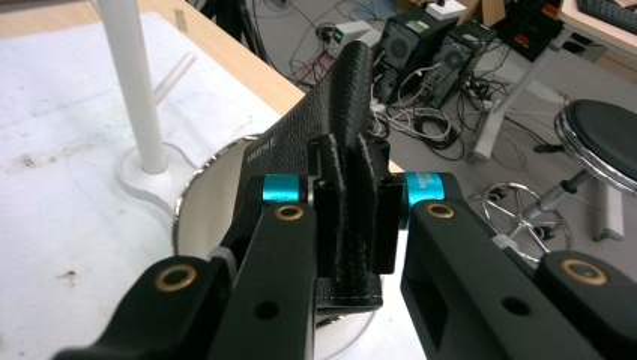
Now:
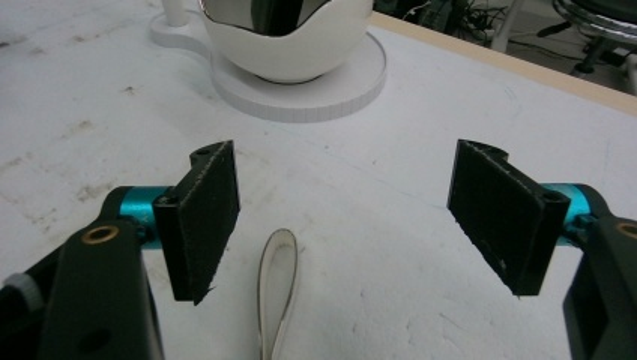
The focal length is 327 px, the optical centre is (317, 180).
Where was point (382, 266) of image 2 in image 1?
out of view
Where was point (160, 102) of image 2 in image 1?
[103, 310]
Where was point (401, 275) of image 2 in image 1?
out of view
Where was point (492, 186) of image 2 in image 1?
on the gripper
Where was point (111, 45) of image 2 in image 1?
[68, 181]
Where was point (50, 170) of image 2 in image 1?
out of view
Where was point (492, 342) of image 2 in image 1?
out of view
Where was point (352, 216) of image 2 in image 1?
out of view
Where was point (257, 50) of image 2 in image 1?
hidden
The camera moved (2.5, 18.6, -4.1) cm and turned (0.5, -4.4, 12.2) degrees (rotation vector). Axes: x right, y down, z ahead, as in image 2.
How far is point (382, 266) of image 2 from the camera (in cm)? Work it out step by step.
Match in image 1: out of view, so can't triangulate
Estimated depth ≈ 18.7 cm
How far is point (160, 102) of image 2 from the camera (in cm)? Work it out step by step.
Match in image 1: (103, 310)
Lens distortion: small
Without the rotation = (103, 310) rotated by (-0.5, 4.4, -12.2) degrees = (167, 346)
Disparity in y = 346 − 102 = 244 px
Pixels from centre = 346 − 180 = 166 px
Depth = (focal length × move down − pixels from centre × move ahead) / disparity = (327 × 18.6 − 166 × (-4.1)) / 244 = (6082.2 − (-680.6)) / 244 = 6762.8 / 244 = 27.7 cm
